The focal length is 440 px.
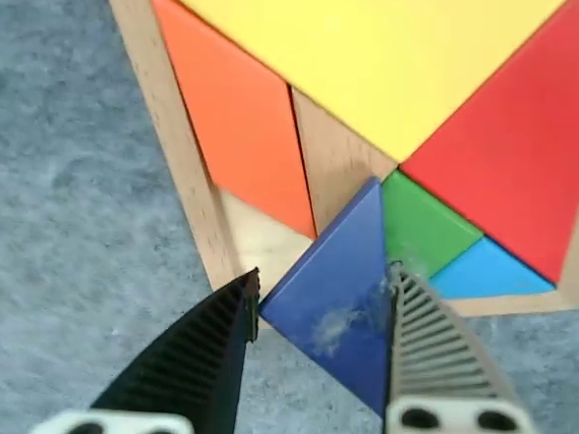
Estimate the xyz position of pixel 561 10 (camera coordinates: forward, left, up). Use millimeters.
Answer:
(94, -58, 44)

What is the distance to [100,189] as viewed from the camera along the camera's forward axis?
0.454 ft

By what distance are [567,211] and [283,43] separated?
90mm

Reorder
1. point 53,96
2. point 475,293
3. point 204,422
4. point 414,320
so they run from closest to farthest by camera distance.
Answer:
point 204,422
point 414,320
point 53,96
point 475,293

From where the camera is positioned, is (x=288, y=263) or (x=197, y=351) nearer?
(x=197, y=351)

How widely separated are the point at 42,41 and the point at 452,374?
12.3cm

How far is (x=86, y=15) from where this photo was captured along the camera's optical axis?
10.9 cm

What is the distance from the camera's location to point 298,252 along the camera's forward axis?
0.480 ft

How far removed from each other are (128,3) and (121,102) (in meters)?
0.030

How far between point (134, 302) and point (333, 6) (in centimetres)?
12.6

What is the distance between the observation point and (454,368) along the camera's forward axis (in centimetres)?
8.6

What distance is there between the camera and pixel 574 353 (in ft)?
0.555

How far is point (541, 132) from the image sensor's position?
0.110 meters

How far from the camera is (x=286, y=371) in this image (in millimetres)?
187

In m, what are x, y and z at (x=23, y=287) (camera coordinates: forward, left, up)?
(0.166, 0.099, -0.026)

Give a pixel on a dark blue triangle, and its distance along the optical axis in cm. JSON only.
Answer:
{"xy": [338, 293], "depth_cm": 11.7}

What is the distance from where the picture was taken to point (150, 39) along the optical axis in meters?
0.103

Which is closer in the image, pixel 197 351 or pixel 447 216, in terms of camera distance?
pixel 197 351
